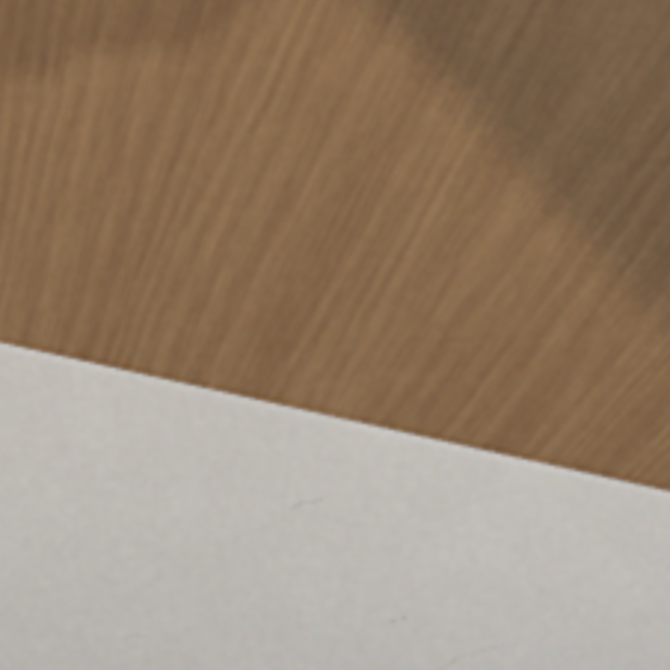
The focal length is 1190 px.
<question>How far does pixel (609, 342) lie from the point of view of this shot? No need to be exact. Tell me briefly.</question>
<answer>Roughly 285 millimetres.</answer>
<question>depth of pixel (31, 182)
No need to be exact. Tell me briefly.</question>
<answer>251 millimetres, roughly.</answer>
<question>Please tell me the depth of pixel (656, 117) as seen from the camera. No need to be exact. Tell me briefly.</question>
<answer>227 millimetres, roughly.</answer>
